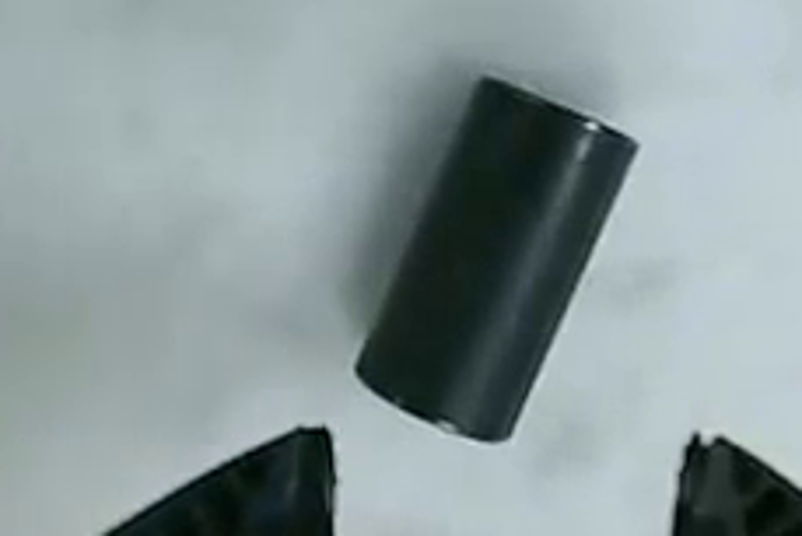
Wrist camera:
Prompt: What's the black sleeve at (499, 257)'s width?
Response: 1.7 centimetres

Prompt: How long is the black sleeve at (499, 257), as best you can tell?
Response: 3.3 centimetres

